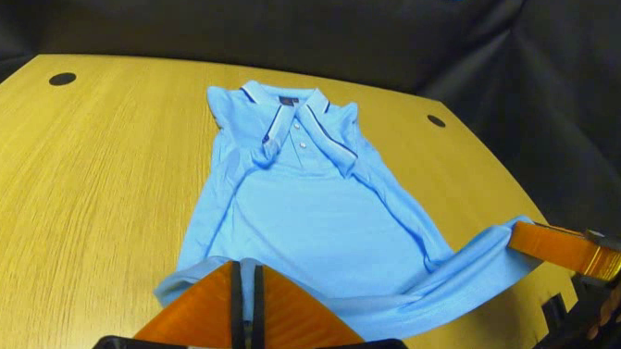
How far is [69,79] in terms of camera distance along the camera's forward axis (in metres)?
0.374

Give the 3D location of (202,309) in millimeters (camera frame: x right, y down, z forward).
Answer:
(-38, 60, 97)

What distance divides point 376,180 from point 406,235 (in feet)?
0.313

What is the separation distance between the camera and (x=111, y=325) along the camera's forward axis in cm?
16.7

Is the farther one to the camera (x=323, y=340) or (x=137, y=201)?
(x=137, y=201)

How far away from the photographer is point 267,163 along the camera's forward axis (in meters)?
0.356

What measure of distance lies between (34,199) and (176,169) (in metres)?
0.174

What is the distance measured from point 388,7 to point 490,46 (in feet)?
1.230

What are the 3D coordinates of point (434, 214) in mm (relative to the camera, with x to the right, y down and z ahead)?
(179, 66, 396)

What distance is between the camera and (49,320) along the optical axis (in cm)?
13.9

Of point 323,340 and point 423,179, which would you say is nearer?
point 323,340

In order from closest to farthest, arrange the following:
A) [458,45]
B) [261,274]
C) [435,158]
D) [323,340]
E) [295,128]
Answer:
[323,340], [261,274], [295,128], [435,158], [458,45]

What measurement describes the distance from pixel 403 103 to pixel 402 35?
18.6 centimetres

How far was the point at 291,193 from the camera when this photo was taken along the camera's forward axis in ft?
1.123

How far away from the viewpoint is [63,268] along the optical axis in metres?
0.180

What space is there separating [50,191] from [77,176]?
39mm

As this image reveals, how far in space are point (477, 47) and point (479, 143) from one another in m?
0.300

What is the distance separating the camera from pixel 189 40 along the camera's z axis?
1.634 feet

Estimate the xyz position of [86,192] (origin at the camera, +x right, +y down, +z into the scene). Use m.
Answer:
(-0.232, 0.027, 0.246)

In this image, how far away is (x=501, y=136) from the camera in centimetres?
77.8

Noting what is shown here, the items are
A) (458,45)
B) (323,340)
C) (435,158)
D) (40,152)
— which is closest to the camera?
(323,340)

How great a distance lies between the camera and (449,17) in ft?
1.859

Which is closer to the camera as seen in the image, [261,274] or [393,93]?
[261,274]
